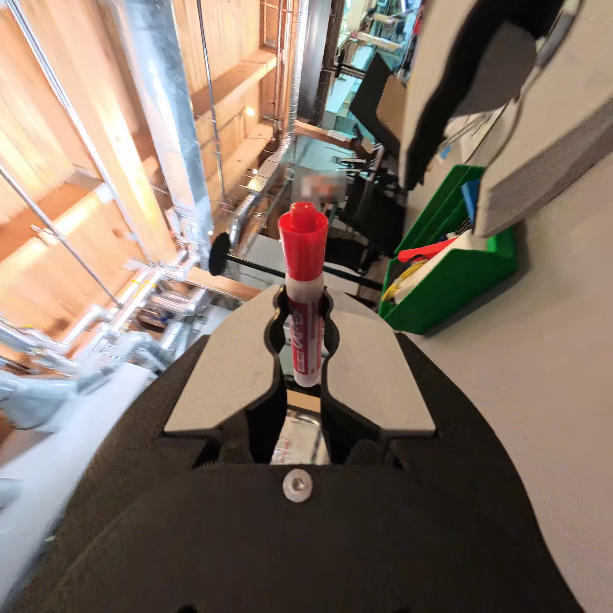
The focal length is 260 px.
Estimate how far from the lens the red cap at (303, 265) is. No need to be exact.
About 10cm.
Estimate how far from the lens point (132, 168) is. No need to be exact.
About 232cm.
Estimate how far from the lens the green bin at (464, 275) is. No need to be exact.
About 39cm.
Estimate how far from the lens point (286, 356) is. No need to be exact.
About 492cm.
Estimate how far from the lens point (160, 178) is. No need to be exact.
About 337cm.
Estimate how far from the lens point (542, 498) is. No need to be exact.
About 24cm.
